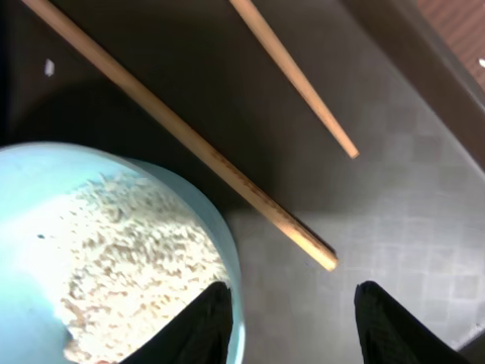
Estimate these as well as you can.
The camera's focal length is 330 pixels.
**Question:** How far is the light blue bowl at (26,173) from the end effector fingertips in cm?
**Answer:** 10.5cm

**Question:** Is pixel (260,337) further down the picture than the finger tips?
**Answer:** yes

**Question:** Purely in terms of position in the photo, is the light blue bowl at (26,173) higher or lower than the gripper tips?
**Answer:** higher

